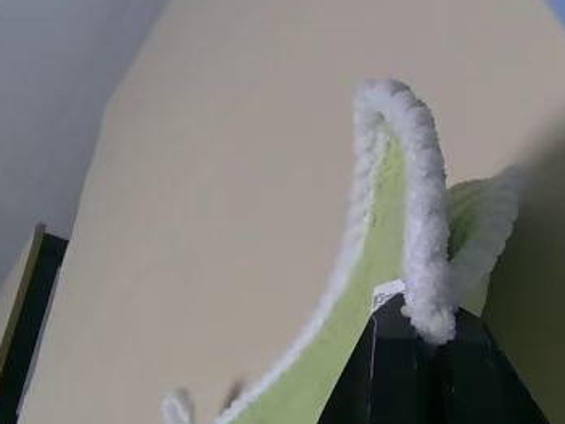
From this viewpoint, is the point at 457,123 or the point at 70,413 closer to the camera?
the point at 457,123

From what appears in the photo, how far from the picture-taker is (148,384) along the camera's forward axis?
52.0cm

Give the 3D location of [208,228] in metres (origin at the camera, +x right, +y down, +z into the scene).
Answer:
(-0.060, 0.015, 0.547)

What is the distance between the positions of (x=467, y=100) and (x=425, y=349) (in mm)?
202

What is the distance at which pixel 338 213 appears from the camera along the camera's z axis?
34.6 centimetres

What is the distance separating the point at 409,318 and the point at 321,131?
12.28 inches

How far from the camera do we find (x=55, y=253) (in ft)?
6.502

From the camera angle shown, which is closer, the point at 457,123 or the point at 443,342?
the point at 443,342

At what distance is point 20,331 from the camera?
1838 millimetres

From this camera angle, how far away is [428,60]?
0.327 meters

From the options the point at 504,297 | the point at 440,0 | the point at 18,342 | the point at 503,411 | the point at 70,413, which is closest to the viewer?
the point at 503,411

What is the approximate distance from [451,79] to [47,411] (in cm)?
74.7

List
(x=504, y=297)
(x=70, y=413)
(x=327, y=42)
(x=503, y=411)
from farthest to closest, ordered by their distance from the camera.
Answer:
1. (x=70, y=413)
2. (x=327, y=42)
3. (x=504, y=297)
4. (x=503, y=411)

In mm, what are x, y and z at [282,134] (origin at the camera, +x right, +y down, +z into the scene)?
(2, -56, 480)

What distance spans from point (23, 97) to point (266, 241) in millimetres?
1553

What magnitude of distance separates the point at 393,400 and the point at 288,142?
1.239 ft

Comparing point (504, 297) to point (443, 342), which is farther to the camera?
point (504, 297)

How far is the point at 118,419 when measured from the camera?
55.4cm

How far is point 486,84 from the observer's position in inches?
10.75

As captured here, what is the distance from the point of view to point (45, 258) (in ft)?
6.409

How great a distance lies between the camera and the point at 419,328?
0.351 feet

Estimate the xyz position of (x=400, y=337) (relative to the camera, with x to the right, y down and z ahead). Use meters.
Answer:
(0.020, 0.021, 0.103)

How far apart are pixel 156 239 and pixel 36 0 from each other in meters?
1.135
